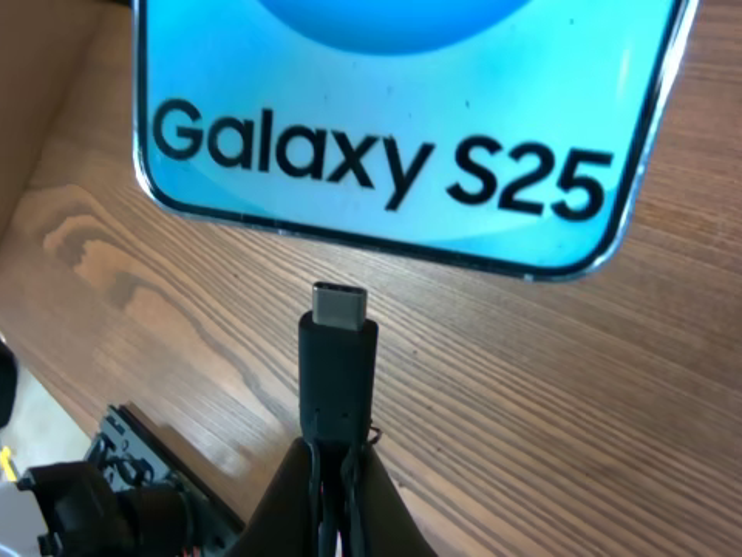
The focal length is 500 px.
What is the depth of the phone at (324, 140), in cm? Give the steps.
True size ≈ 6.9 cm
Opposite edges: (135, 140), (653, 140)
Size in the image = 653 - 135 = 518 px
Depth = focal length · true size / size in the image = 500 · 6.9 / 518 = 6.7 cm
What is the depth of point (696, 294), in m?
0.306
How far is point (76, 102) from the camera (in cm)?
72.9
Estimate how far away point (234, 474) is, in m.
0.450
